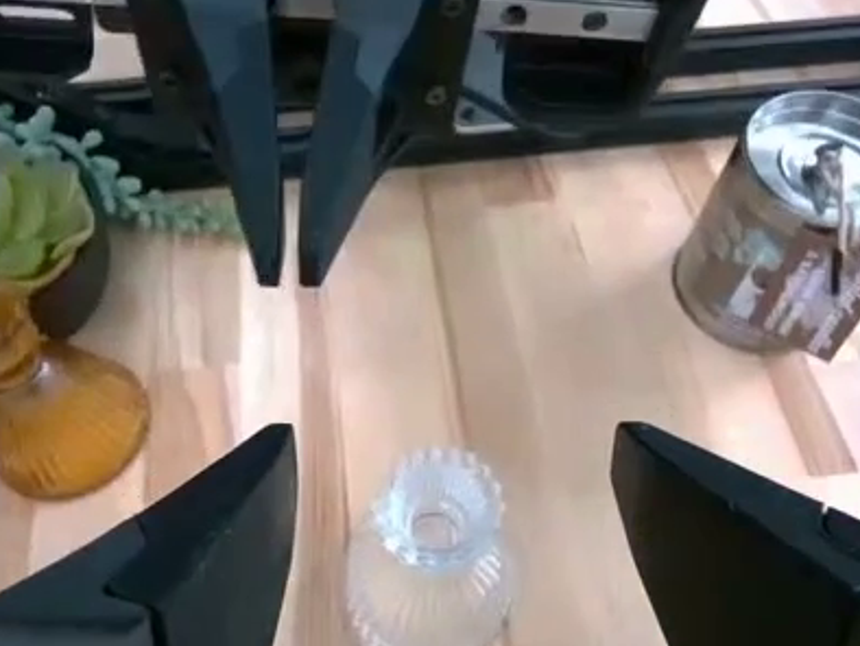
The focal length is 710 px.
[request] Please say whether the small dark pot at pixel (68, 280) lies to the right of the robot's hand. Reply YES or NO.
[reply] NO.
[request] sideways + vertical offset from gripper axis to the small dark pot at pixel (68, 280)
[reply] Left by 0.155 meters; down by 0.023 meters.
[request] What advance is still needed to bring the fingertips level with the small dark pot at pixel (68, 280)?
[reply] ~0.196 meters.
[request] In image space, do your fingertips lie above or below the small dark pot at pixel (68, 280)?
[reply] Below.
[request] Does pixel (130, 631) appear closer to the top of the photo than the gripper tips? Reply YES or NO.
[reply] NO.
